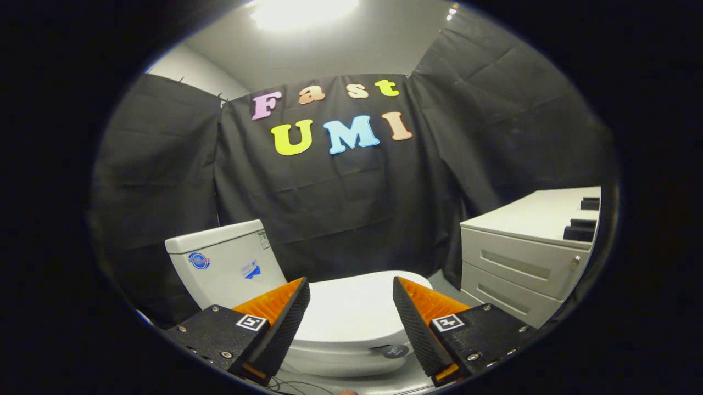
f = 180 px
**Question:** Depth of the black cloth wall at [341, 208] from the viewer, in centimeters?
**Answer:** 121.8 centimeters.

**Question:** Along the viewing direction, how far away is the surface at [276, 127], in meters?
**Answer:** 1.239 meters.

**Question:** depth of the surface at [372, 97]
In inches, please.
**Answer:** 52.1 inches.

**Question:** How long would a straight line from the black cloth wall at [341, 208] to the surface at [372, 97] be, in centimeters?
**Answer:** 114.8 centimeters.

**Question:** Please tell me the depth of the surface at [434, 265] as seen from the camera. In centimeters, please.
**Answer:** 126.5 centimeters.

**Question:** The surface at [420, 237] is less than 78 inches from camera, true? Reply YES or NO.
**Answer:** YES.

